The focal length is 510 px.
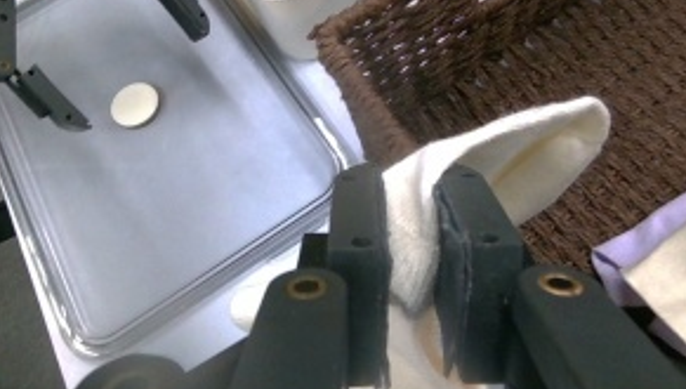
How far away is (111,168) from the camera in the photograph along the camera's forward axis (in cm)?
35.3

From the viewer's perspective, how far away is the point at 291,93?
351 millimetres

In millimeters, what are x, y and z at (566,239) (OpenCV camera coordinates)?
(127, 25, 286)

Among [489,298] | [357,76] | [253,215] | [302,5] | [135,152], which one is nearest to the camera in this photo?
[489,298]

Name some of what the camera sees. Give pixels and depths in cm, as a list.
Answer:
- small pale disc [135,104]: 36.3 cm

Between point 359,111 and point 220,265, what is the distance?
0.472 ft

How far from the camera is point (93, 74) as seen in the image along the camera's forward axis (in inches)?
15.17

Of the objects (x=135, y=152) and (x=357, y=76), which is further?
(x=135, y=152)

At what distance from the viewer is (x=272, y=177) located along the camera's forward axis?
1.088 feet

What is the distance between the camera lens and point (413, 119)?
32.4 centimetres

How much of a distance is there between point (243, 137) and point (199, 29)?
0.243ft

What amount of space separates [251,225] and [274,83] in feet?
0.34

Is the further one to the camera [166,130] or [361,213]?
[166,130]

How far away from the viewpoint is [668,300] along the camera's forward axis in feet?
0.76

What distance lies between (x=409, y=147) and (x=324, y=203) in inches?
5.05

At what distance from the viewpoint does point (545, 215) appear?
0.958ft

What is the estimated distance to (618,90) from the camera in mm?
312

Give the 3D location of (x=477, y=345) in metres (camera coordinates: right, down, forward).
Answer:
(0.021, 0.023, 0.079)
